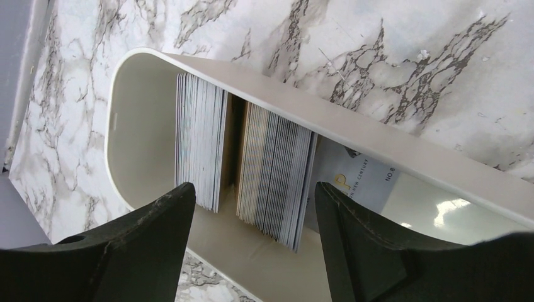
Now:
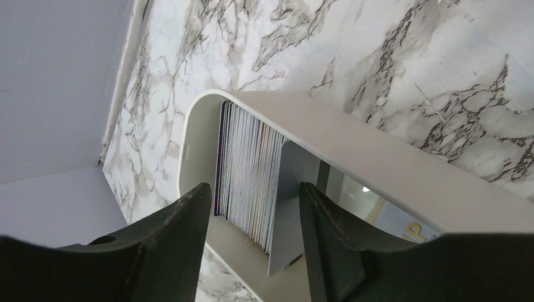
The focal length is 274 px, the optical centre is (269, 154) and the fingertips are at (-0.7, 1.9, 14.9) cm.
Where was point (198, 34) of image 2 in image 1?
[114, 13]
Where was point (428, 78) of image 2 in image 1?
[328, 42]
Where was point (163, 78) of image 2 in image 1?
[78, 63]
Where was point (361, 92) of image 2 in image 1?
[276, 60]
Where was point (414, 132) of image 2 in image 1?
[321, 91]
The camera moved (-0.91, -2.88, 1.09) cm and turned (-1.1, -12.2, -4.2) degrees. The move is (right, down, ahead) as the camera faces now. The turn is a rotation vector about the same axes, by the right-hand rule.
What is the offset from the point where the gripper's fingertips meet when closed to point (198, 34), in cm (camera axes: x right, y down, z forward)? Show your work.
Match in image 1: (114, 13)
Lens distortion: small
With the camera's turn undone = (114, 13) rotated by (1.1, 12.2, 4.2) degrees = (192, 11)
Disparity in y = 11 - 34 = -23 px
Pixels from centre = 11 - 154 = -143 px
Depth = (focal length * move down - pixels from centre * move ahead) / disparity = (274 * (-2.88) - (-143) * 1.09) / (-23) = (-789.12 - (-155.87)) / (-23) = -633.25 / (-23) = 27.5 cm
Right of the camera ≈ -7.3 cm
Down from the camera ≈ -12.2 cm
Offset = (right, down, depth) - fingertips = (-7.3, -12.2, 27.5) - (-0.7, 1.9, 14.9) = (-6.6, -14.1, 12.6) cm
Between the fingers? no
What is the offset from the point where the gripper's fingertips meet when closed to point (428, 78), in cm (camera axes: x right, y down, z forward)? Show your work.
Match in image 1: (328, 42)
Lens distortion: small
With the camera's turn undone = (328, 42) rotated by (1.1, 12.2, 4.2) degrees = (403, 34)
Disparity in y = 34 - 78 = -44 px
Pixels from centre = 34 - 154 = -120 px
Depth = (focal length * move down - pixels from centre * move ahead) / disparity = (274 * (-2.88) - (-120) * 1.09) / (-44) = (-789.12 - (-130.8)) / (-44) = -658.32 / (-44) = 15.0 cm
Right of the camera = (x - centre x) * depth / focal length = (428 - 269) * 15.0 / 274 = 8.7 cm
Down from the camera = (y - centre y) * depth / focal length = (78 - 154) * 15.0 / 274 = -4.2 cm
Offset = (right, down, depth) - fingertips = (8.7, -4.2, 15.0) - (-0.7, 1.9, 14.9) = (9.4, -6.1, 0.1) cm
Between the fingers? no
